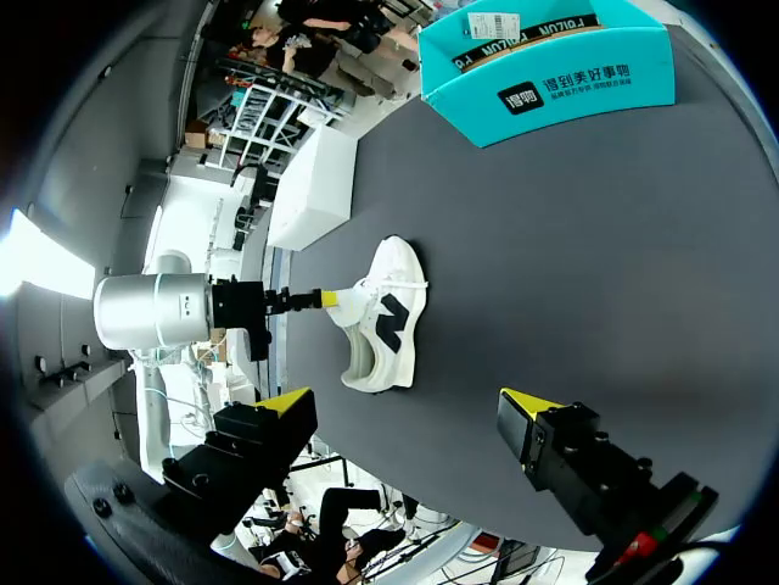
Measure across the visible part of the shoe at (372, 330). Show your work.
Physical span: about 27.5 cm
Opposite edges: (362, 390), (388, 238)
Apparent span = sqrt((388 - 362)^2 + (390 - 238)^2) = 154 px
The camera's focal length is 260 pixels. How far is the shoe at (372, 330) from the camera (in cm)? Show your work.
Depth = focal length * physical span / apparent span = 260 * 27.5 / 154 = 46.4 cm
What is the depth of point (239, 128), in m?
2.604
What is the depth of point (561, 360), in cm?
28.5
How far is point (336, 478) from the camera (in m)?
2.153
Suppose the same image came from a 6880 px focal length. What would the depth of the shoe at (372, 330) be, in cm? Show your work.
Depth = focal length * physical span / apparent span = 6880 * 27.5 / 154 = 1228.6 cm
